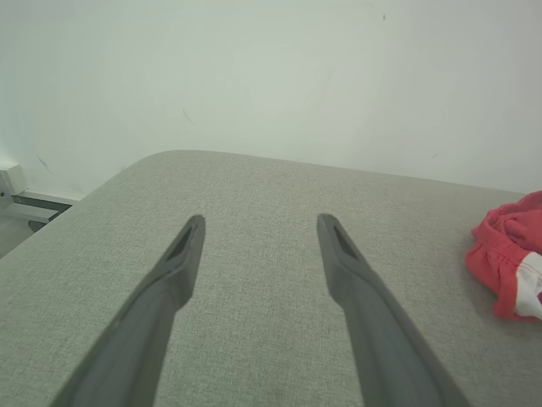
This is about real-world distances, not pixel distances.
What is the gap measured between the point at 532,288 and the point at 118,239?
0.368 meters

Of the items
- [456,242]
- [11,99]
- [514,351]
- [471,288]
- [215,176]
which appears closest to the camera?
[514,351]

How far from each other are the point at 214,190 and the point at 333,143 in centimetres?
36.0

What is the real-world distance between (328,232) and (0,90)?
991 mm

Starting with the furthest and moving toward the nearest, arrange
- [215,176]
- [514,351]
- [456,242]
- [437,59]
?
1. [437,59]
2. [215,176]
3. [456,242]
4. [514,351]

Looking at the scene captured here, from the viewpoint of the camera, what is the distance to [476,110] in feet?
1.875

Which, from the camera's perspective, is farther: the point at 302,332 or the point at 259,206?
the point at 259,206

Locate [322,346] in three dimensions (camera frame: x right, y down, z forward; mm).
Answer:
(39, 107, 203)

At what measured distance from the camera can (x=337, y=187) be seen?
15.88 inches

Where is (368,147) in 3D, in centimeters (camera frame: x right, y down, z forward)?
(21.8, -12.4, 63.2)

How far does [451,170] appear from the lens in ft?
2.073

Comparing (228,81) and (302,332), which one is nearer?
(302,332)

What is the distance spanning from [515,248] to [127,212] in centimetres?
39.0

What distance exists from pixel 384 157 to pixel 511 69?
0.272 meters

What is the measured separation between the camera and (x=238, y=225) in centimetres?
30.7

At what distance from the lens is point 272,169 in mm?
449

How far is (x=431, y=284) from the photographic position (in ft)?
0.836

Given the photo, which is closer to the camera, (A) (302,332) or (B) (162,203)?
(A) (302,332)

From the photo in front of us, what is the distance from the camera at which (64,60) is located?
629mm

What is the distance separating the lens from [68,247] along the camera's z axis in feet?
0.901

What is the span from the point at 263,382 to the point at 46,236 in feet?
0.928

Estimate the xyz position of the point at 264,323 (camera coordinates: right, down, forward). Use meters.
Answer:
(-0.005, 0.095, 0.215)

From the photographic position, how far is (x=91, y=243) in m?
0.281
